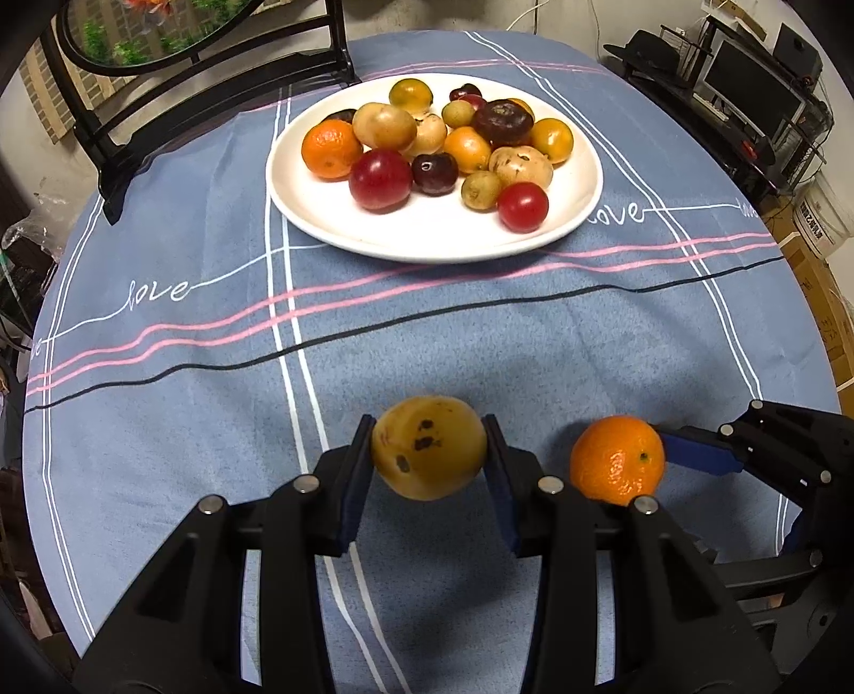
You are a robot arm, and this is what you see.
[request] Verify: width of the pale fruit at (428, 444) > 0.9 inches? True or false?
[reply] True
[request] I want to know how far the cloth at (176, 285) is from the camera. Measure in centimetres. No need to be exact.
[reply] Approx. 19 centimetres
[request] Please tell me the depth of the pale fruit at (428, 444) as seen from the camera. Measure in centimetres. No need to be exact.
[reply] Approx. 9 centimetres
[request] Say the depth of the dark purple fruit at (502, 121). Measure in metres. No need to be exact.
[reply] Approx. 0.18 metres
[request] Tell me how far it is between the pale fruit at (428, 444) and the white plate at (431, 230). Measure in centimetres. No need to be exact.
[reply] Approx. 15 centimetres
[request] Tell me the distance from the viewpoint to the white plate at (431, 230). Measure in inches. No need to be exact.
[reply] Approx. 8 inches
